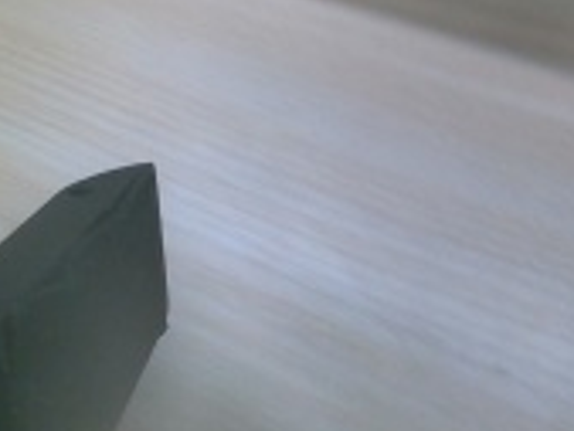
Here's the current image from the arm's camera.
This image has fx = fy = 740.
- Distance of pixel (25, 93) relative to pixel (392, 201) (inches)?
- Around 3.3 inches.
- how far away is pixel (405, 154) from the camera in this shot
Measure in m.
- Around 0.143 meters.
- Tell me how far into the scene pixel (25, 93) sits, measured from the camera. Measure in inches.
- It's about 6.5 inches away.
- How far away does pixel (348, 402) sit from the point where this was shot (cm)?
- About 12.5 centimeters.
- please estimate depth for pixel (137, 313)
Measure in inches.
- The depth is 3.8 inches.
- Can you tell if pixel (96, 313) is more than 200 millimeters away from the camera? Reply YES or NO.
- NO
